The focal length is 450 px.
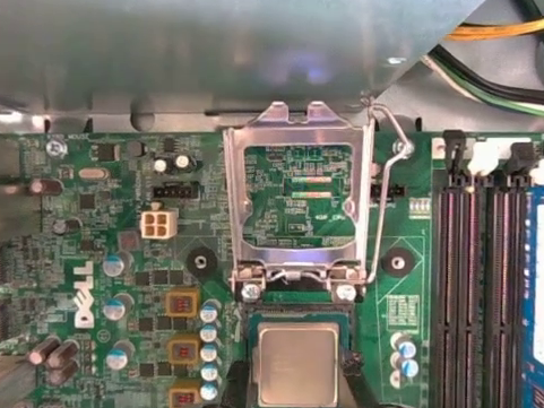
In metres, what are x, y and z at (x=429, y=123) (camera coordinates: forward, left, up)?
(0.176, -0.062, 0.032)

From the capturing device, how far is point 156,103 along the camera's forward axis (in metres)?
0.158

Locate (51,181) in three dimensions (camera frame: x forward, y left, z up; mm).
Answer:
(169, 84, 9)

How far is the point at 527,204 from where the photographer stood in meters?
0.160

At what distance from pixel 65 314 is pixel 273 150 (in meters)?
0.104

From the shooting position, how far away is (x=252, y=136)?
14.5cm

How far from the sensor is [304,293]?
0.171 m

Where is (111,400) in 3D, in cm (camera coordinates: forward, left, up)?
(17.6, 6.4, -7.8)

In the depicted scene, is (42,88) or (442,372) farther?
(442,372)

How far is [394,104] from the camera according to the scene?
0.580 ft

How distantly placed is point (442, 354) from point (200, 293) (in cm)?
9.4

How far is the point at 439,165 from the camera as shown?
16.7 cm

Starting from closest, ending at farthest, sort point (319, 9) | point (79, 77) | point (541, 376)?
point (319, 9) < point (79, 77) < point (541, 376)

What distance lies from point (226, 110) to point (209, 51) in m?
0.077

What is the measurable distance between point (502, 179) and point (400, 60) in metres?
0.081

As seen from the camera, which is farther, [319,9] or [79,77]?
[79,77]

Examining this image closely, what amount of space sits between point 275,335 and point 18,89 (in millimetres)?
116

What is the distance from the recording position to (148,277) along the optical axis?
17.3cm

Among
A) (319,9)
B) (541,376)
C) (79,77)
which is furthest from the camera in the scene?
(541,376)

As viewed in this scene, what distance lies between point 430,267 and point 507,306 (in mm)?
31

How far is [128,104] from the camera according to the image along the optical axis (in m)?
0.158

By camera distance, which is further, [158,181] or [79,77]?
[158,181]

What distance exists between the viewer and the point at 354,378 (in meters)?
0.136
